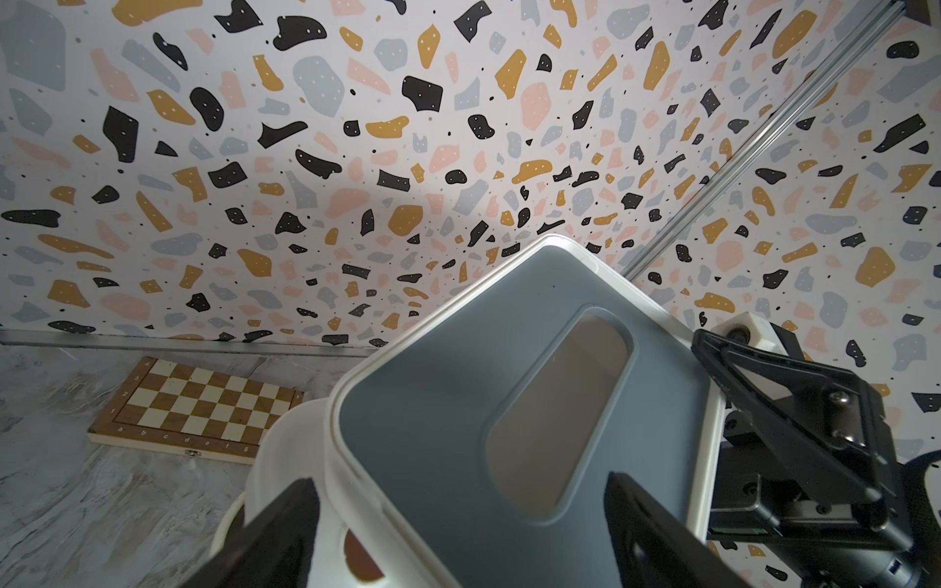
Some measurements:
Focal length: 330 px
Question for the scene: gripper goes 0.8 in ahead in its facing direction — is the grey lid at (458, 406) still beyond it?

yep

